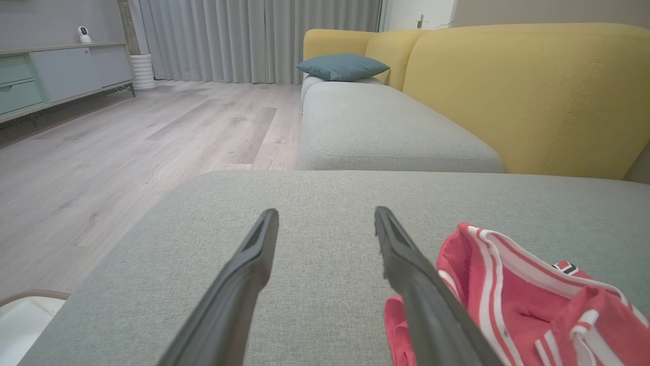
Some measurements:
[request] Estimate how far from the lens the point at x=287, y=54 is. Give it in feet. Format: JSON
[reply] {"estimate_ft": 10.9}
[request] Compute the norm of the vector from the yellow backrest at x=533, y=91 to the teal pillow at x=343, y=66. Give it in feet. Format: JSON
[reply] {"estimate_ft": 3.9}
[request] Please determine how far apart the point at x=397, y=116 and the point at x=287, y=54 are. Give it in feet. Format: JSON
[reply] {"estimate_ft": 10.0}
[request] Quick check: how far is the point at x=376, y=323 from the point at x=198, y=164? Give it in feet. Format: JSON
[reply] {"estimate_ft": 4.2}
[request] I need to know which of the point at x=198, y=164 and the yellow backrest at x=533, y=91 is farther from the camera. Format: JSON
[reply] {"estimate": "point at x=198, y=164"}
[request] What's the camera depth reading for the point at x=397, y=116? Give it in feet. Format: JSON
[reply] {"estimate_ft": 2.8}
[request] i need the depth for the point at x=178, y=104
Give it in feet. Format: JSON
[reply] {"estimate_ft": 7.4}
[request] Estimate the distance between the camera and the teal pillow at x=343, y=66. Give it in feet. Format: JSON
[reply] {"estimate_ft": 5.2}
